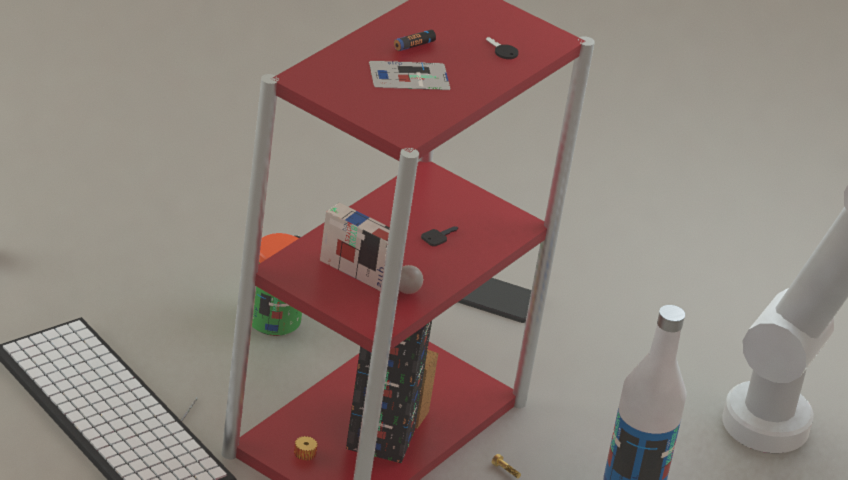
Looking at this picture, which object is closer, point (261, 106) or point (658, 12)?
point (261, 106)

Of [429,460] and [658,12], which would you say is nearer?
[429,460]

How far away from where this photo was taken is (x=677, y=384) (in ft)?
10.397

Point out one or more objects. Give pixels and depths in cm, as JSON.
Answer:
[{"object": "ball", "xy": [410, 279], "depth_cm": 310.7}]

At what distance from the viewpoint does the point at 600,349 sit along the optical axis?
3554 millimetres

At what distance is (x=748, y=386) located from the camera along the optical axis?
3471 mm

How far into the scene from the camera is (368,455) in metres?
3.126

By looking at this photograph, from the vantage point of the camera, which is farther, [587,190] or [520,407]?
[587,190]

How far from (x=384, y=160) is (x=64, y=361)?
26.63 inches

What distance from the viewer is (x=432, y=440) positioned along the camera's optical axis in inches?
131.22

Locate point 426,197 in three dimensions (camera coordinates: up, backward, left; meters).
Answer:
(0.052, -3.293, -0.003)

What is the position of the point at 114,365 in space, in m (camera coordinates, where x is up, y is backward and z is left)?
(-0.157, -3.374, 0.387)

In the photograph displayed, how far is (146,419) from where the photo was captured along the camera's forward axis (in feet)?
10.825

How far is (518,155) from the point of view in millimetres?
3904

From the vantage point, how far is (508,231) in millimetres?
3256

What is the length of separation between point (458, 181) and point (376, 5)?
36.34 inches

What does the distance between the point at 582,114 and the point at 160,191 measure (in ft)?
2.228

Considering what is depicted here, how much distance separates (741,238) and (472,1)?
0.798m
